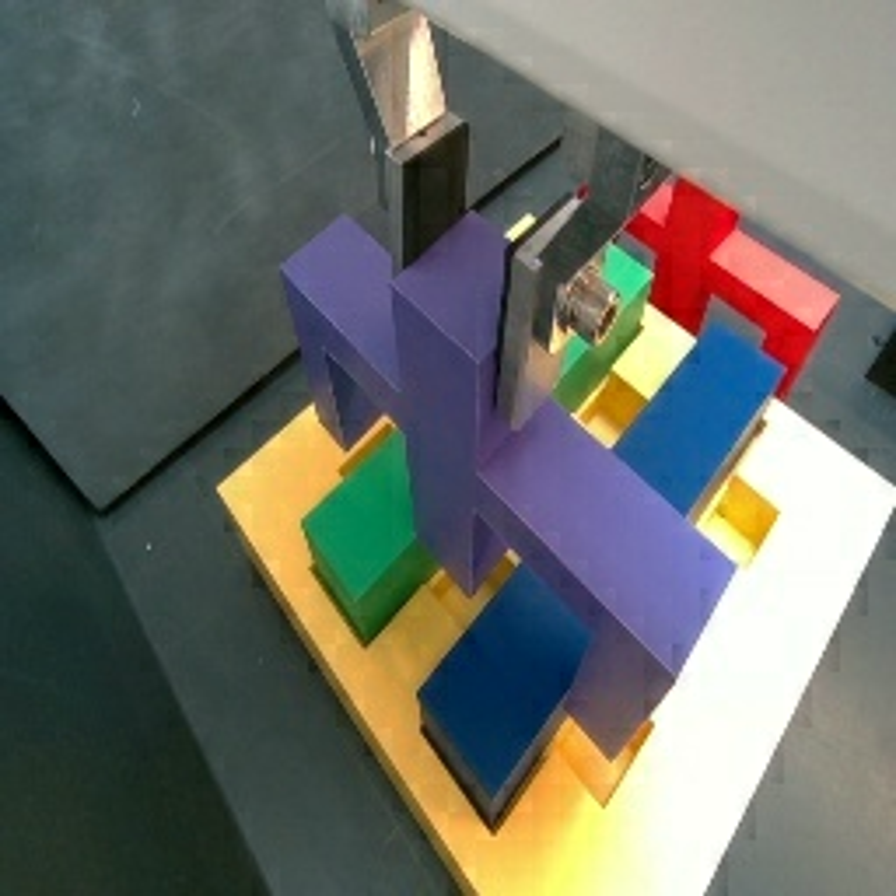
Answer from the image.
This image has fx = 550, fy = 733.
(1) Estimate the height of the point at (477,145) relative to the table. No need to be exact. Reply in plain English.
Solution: Its height is 30 mm.
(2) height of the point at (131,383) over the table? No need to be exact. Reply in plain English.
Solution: It's 36 mm up.
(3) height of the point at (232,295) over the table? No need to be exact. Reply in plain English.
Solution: It's 40 mm up.
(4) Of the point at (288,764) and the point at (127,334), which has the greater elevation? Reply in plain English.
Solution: The point at (127,334) is higher.
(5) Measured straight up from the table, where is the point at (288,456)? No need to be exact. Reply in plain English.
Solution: It's 53 mm up.
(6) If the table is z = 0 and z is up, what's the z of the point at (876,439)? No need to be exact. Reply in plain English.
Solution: Its height is 0 mm.
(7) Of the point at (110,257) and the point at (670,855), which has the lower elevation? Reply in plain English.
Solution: The point at (670,855) is lower.
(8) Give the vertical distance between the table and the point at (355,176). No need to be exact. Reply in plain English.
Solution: It's 51 mm up.
